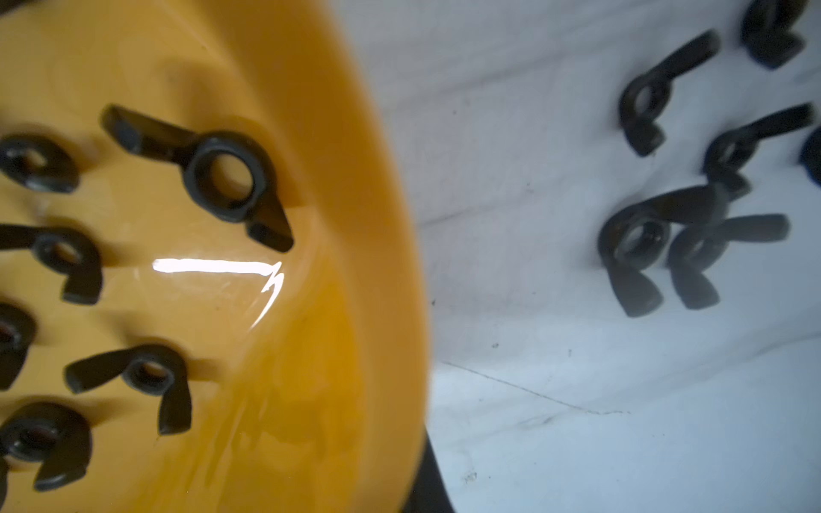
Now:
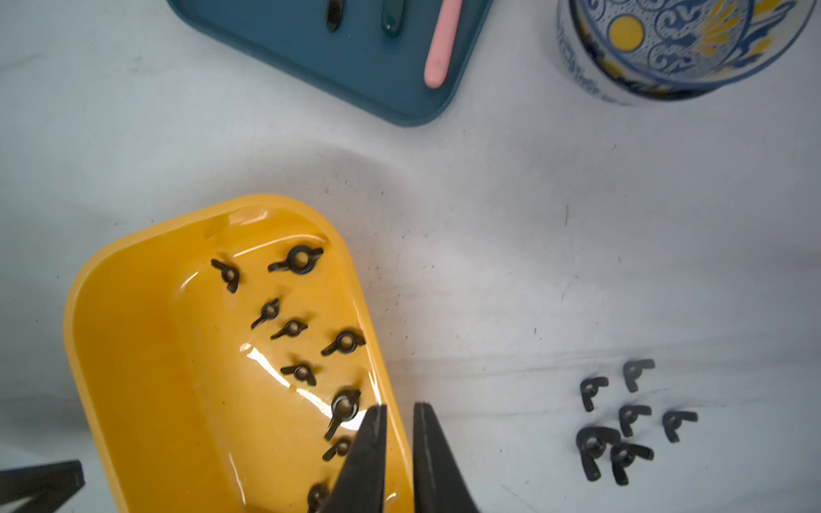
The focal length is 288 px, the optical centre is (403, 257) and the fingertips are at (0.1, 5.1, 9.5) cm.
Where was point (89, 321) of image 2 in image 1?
out of view
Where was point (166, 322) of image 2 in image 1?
out of view
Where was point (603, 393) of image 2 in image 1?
[682, 99]
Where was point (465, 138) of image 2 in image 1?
out of view
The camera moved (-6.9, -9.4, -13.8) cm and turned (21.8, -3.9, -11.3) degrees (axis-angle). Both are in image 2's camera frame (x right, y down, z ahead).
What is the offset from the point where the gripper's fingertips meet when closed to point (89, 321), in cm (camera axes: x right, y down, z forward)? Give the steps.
In image 1: out of view, so can't triangulate
Depth ≈ 16.4 cm
Right of the camera ≈ -18.0 cm
Down from the camera ≈ 3.4 cm
From the fingertips = (right, down, depth) - fingertips = (-18.0, 3.4, 16.4) - (0.1, 5.1, 9.5) = (-18.1, -1.7, 6.9) cm
Between the fingers? no
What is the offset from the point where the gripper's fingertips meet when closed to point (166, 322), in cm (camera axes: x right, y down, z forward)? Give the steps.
In image 1: out of view, so can't triangulate
Depth ≈ 21.2 cm
Right of the camera ≈ -17.5 cm
Down from the camera ≈ 4.5 cm
From the fingertips = (right, down, depth) - fingertips = (-17.5, 4.5, 21.2) - (0.1, 5.1, 9.5) = (-17.6, -0.6, 11.7) cm
Between the fingers? no
